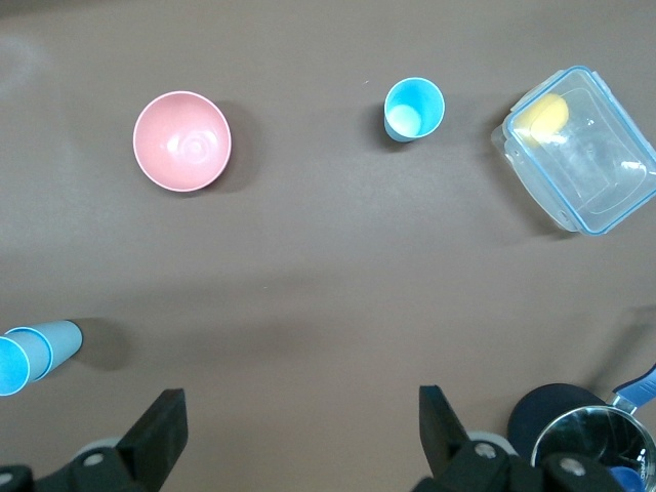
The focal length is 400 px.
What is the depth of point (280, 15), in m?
0.575
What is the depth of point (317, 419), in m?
0.617
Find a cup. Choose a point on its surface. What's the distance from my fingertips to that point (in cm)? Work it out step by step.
Where the fingertips would meet: pixel (304, 392), depth ≈ 16.4 cm
Cup: pixel (415, 101), depth ≈ 56.0 cm
Ahead = object depth - fingertip depth = 56.0 - 16.4 = 39.6 cm
Right of the fingertips ≈ 13.1 cm
Down from the fingertips ≈ -26.6 cm
Straight-line distance = √(ahead² + right² + down²) = √(39.6² + 13.1² + (-26.6)²) = 49.5 cm
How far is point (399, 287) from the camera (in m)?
0.601
